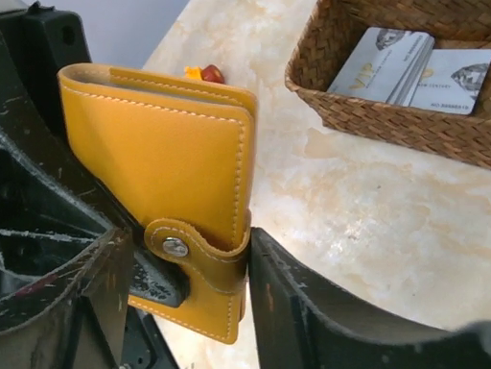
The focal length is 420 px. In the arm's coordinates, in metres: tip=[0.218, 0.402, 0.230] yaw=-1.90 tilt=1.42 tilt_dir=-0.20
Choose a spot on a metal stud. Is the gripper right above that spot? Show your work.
Metal stud: at (175, 248)
Going straight down, the gripper lands at: (185, 236)
Offset right in the image ≈ -0.004 m
Offset up in the image ≈ -0.004 m
Image right, in the arm's axes = (cos(yaw), sin(yaw)) = (cos(-1.90), sin(-1.90)) = (-0.323, -0.946)
Image up, in the arm's axes = (-sin(yaw), cos(yaw)) = (0.946, -0.323)
Move = offset right × image right + offset up × image up = -0.004 × (-0.323, -0.946) + (-0.004) × (0.946, -0.323) = (-0.002, 0.005) m
New position = tip + move = (0.218, 0.402) + (-0.002, 0.005) = (0.216, 0.407) m
Distance to move = √((-0.002)² + 0.005²) = 0.005 m
Lined up (within 0.02 m)? 0.005 < 0.02, so yes
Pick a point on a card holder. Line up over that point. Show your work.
Card holder: at (161, 129)
Going straight down, the gripper lands at: (185, 236)
Offset right in the image ≈ 0.016 m, after correcting for the viewing angle (in raw pixels, the point is left of the landing spot)
Offset up in the image ≈ 0.024 m
Image right, in the arm's axes = (cos(yaw), sin(yaw)) = (cos(-1.90), sin(-1.90)) = (-0.323, -0.946)
Image up, in the arm's axes = (-sin(yaw), cos(yaw)) = (0.946, -0.323)
Move = offset right × image right + offset up × image up = 0.016 × (-0.323, -0.946) + 0.024 × (0.946, -0.323) = (0.018, -0.023) m
New position = tip + move = (0.218, 0.402) + (0.018, -0.023) = (0.236, 0.379) m
Distance to move = √(0.018² + (-0.023)²) = 0.029 m
Lined up before the move (within 0.02 m)? 0.029 ≥ 0.02, so no
